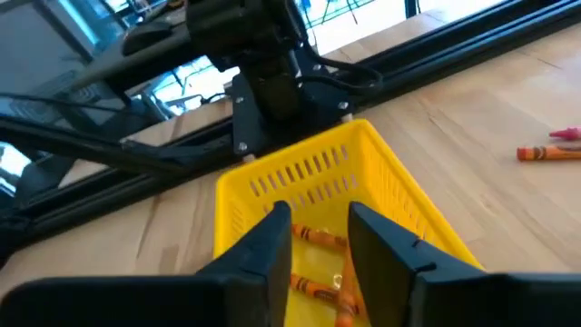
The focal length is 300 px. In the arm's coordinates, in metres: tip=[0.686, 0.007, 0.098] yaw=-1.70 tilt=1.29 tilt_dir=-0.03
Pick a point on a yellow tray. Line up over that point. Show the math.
Yellow tray: pixel (381, 177)
Going straight down, the gripper lands at: (371, 321)
Error right in the picture ≈ 0.028 m
Error up in the picture ≈ 0.068 m
Picture right, in the arm's axes = (cos(yaw), sin(yaw)) = (cos(-1.70), sin(-1.70)) = (-0.129, -0.992)
Picture up, in the arm's axes = (-sin(yaw), cos(yaw)) = (0.992, -0.129)
Move = error right · picture right + error up · picture up = 0.028 · (-0.129, -0.992) + 0.068 · (0.992, -0.129) = (0.064, -0.037) m
Goal = tip + move = (0.686, 0.007) + (0.064, -0.037) = (0.750, -0.030) m
Length of the move = √(0.064² + (-0.037)²) = 0.074 m
Lined up already (within 0.02 m)? 0.074 ≥ 0.02, so no
